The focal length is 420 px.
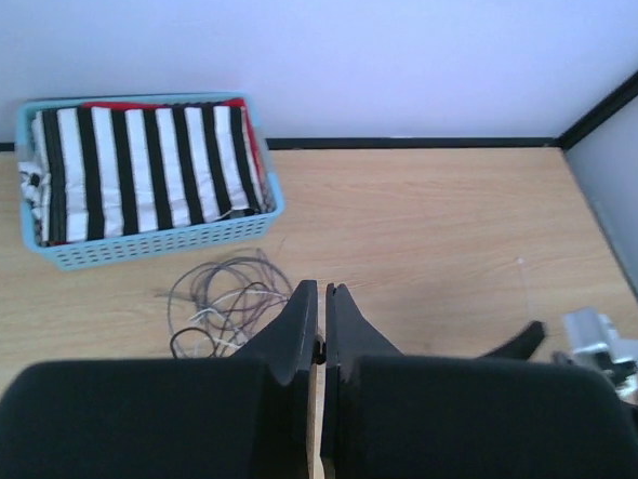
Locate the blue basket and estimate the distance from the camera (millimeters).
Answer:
[159,245], 537 millimeters

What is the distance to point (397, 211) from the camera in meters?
0.708

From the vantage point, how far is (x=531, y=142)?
0.904 meters

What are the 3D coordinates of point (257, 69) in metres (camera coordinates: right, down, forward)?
(-0.084, -0.234, 0.587)

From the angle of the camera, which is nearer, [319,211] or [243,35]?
[243,35]

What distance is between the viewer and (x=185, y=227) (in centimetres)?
51.3

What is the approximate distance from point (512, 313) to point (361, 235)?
275 mm

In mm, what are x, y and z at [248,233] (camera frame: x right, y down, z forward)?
(-97, -9, 583)

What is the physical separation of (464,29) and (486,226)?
322mm

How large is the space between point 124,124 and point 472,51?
0.513m

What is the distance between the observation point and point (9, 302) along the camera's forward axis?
0.498 meters

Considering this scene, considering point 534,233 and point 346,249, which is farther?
point 534,233

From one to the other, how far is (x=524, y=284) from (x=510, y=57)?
0.372 metres

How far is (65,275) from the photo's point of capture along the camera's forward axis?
0.527m

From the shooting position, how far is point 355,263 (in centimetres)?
64.4

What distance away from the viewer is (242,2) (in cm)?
49.0

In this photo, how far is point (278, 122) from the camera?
27.53 inches
